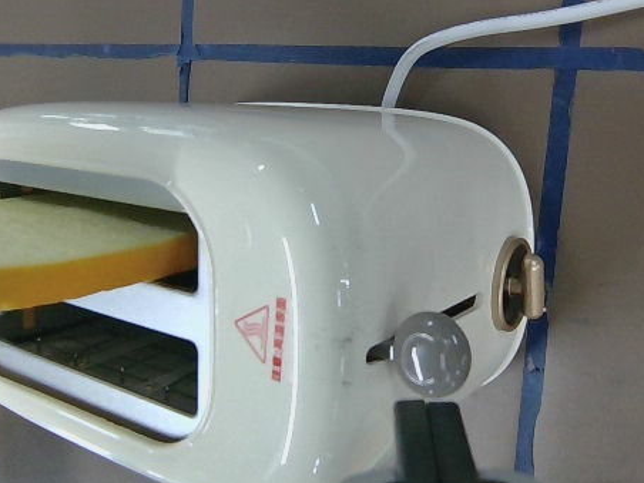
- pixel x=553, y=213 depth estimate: 11.7 inches.
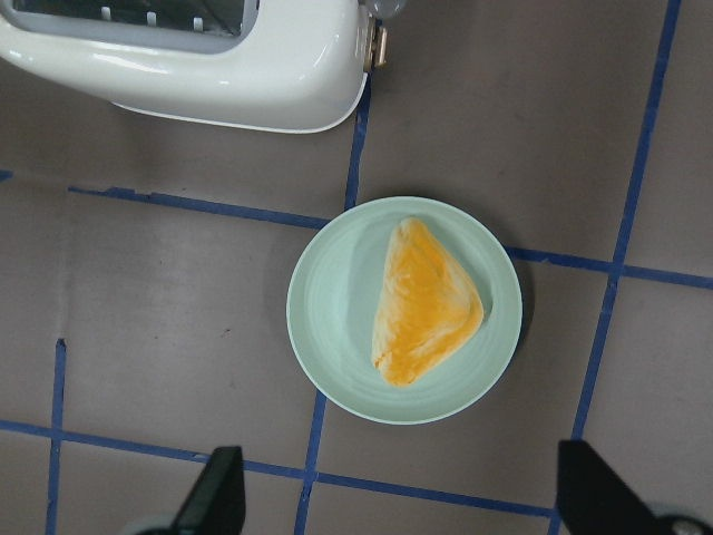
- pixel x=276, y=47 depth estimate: 11.0 inches.
